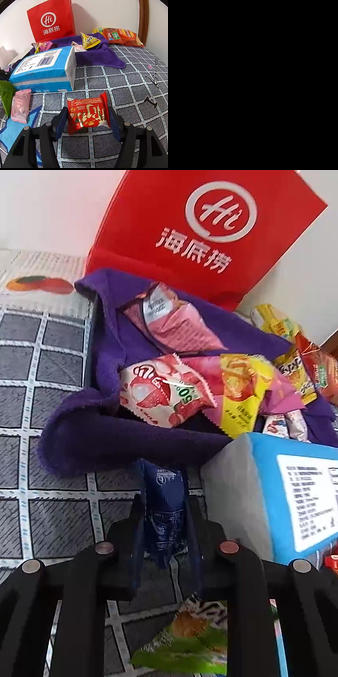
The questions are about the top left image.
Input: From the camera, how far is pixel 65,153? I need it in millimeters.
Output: approximately 72 millimeters
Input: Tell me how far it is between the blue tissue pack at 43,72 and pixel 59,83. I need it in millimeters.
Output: approximately 33 millimeters
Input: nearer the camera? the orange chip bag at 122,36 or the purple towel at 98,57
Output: the purple towel
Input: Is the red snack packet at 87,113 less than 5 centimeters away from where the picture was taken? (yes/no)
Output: no
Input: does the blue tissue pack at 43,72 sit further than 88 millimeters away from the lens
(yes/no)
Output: yes
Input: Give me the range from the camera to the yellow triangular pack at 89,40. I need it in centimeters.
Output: approximately 24.7 centimeters
